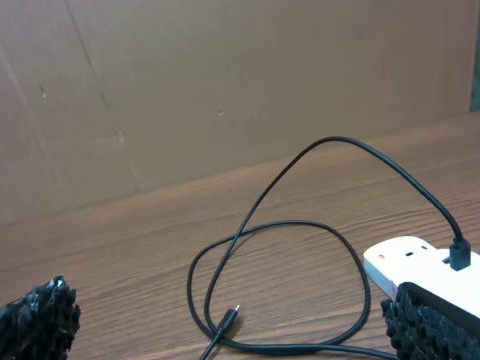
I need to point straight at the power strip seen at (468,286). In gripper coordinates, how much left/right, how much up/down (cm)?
right: 16.4 cm, then down: 9.4 cm
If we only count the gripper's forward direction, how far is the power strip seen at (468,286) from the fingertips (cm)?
approx. 10.6 cm
